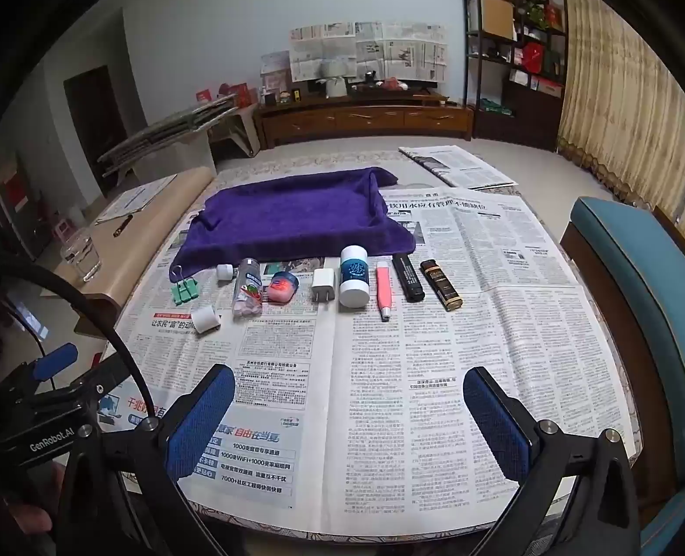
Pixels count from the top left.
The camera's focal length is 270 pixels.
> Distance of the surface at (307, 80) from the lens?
around 177.1 cm
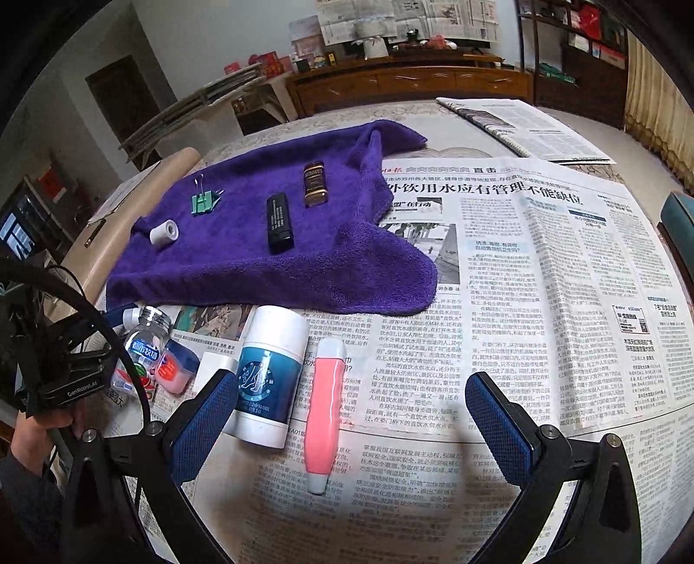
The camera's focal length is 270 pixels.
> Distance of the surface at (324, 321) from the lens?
around 17.3 cm
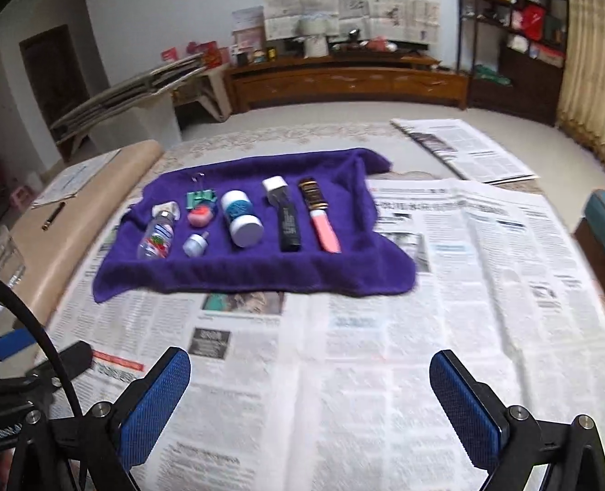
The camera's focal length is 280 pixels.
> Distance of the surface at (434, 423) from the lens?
around 16.9 cm
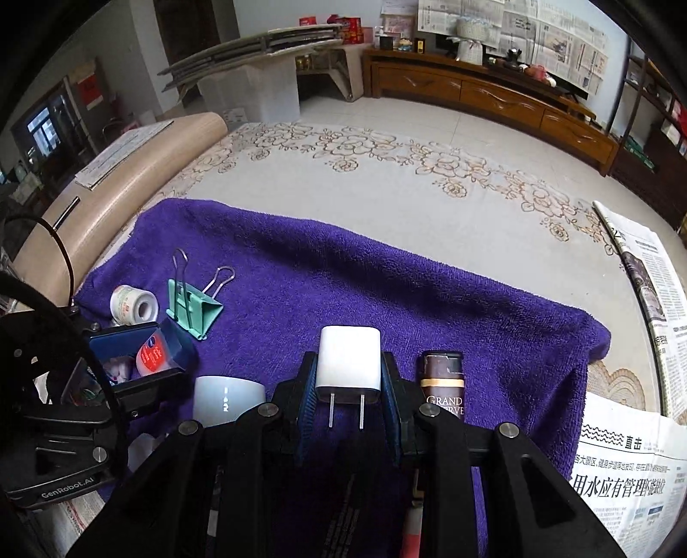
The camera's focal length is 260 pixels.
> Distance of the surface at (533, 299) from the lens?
around 11.3 cm
